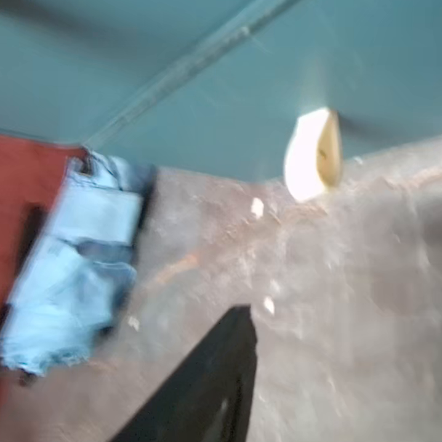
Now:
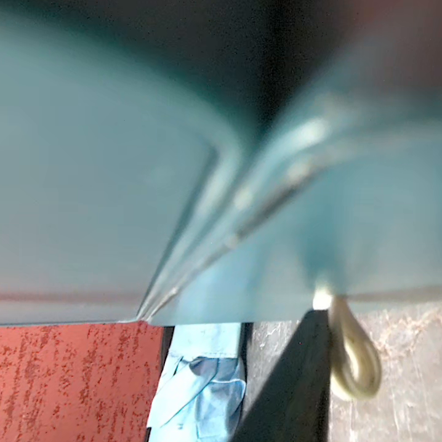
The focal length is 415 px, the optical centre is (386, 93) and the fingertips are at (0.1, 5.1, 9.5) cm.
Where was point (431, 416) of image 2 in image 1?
[365, 251]
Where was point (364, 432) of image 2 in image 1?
[288, 278]
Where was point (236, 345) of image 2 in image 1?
[128, 230]
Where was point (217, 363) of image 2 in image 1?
[105, 246]
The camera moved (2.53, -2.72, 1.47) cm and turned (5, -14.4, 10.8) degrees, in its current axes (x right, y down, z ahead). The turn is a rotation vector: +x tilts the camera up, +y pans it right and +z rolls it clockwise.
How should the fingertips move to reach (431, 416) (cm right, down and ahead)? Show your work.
Match in image 1: (365, 251)
Lens distortion: small
Without the rotation = (365, 251) rotated by (-5, 14.4, -10.8) degrees = (507, 290)
Shift in y = 290 - 416 = -126 px
Pixels from centre = 290 - 93 = 197 px
Depth = (focal length · move down - pixels from centre · move ahead) / shift = (415 · (-2.72) - 197 · 1.47) / (-126) = (-1128.8 - 289.59) / (-126) = -1418.39 / (-126) = 11.3 cm
Right of the camera ≈ 1.2 cm
Down from the camera ≈ 8.2 cm
From the fingertips = (right, down, depth) - fingertips = (1.2, 8.2, 11.3) - (0.1, 5.1, 9.5) = (1.1, 3.1, 1.8) cm
If I closed now, would that point be between the fingertips? no
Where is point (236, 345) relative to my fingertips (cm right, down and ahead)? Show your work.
Match in image 1: (128, 230)
Lens distortion: small, but non-square pixels can throw off triangulation
Depth ≈ 29.4 cm
Right of the camera ≈ -10.6 cm
Down from the camera ≈ 16.7 cm
From the fingertips = (right, down, depth) - fingertips = (-10.6, 16.7, 29.4) - (0.1, 5.1, 9.5) = (-10.7, 11.6, 19.9) cm
If I closed now, would that point be between the fingertips? no
